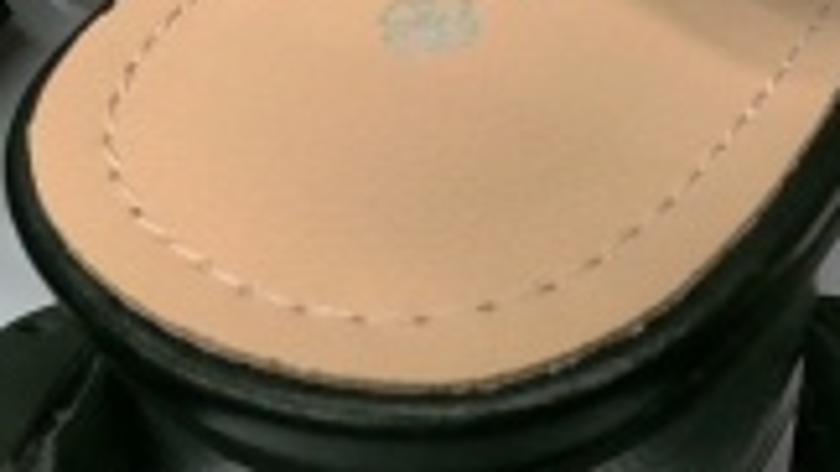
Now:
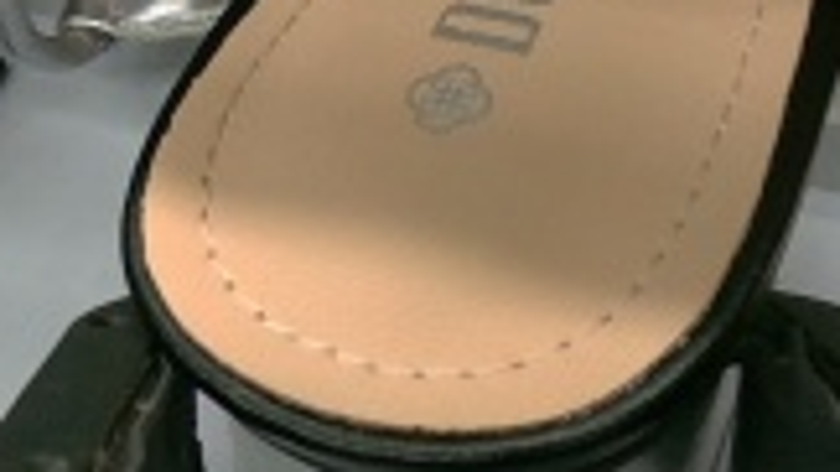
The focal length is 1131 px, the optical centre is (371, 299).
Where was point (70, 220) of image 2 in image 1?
hidden
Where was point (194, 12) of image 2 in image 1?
out of view
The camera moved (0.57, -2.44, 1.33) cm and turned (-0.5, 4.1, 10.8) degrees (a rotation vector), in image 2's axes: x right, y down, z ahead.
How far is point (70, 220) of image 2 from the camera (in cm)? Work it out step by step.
In image 1: hidden, so can't triangulate
Depth ≈ 15.7 cm
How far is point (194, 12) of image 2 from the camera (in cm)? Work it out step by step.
In image 1: out of view, so can't triangulate
Depth ≈ 14.8 cm
